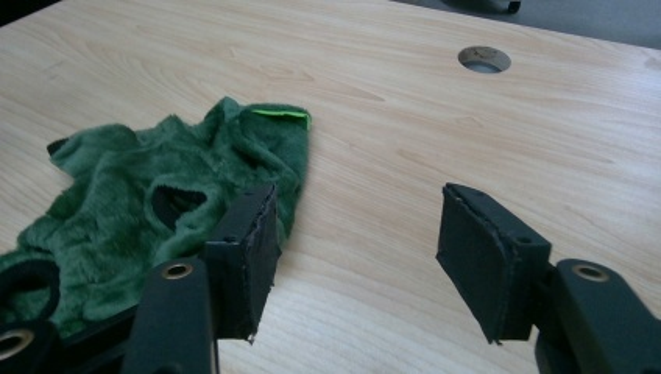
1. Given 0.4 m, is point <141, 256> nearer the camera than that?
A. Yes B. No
A
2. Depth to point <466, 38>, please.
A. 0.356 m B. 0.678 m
A
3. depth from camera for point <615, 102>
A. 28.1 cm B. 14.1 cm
A
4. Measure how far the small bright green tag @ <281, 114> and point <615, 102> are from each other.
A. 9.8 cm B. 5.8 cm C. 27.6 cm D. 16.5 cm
C
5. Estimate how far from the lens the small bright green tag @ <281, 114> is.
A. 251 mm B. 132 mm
A
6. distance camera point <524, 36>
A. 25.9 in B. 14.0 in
B
